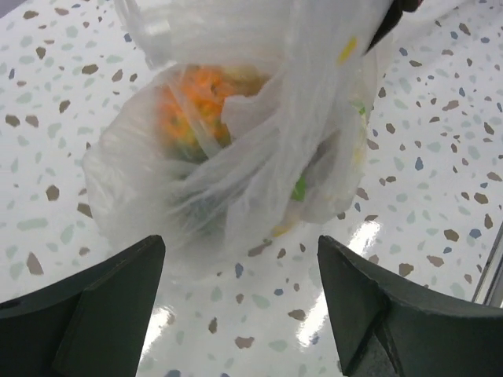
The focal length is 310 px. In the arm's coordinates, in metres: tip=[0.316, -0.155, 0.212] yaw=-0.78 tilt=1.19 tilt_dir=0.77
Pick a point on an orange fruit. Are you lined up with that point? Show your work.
Orange fruit: at (196, 106)
Going straight down, the gripper lands at: (237, 275)
Gap right in the image ≈ -0.040 m
Gap up in the image ≈ 0.143 m
Image right, in the arm's axes = (cos(yaw), sin(yaw)) = (cos(-0.78), sin(-0.78)) = (0.711, -0.703)
Image up, in the arm's axes = (-sin(yaw), cos(yaw)) = (0.703, 0.711)
Move = gap right × image right + gap up × image up = -0.040 × (0.711, -0.703) + 0.143 × (0.703, 0.711) = (0.072, 0.130) m
Goal = tip + move = (0.316, -0.155) + (0.072, 0.130) = (0.388, -0.025) m
Distance to move = √(0.072² + 0.130²) = 0.149 m
Lined up (within 0.02 m)? 0.149 ≥ 0.02, so no
